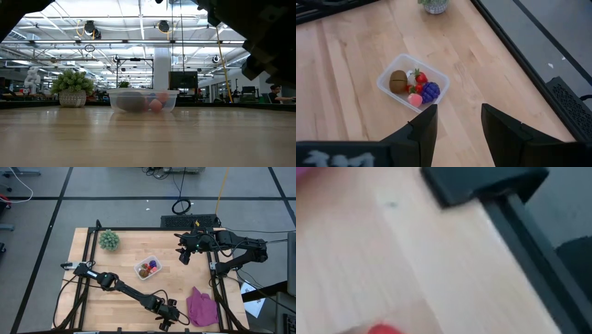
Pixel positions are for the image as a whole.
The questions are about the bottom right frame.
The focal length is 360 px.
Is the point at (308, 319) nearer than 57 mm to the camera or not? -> No
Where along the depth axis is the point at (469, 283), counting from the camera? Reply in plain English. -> The camera is 155 mm from the point at (469, 283).
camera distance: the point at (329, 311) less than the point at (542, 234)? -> Yes
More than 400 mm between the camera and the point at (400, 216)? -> No
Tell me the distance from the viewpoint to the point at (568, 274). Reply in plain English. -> About 168 mm.
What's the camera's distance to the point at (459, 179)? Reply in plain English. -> It's about 176 mm away.
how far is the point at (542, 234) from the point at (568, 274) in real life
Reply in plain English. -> Approximately 21 mm.
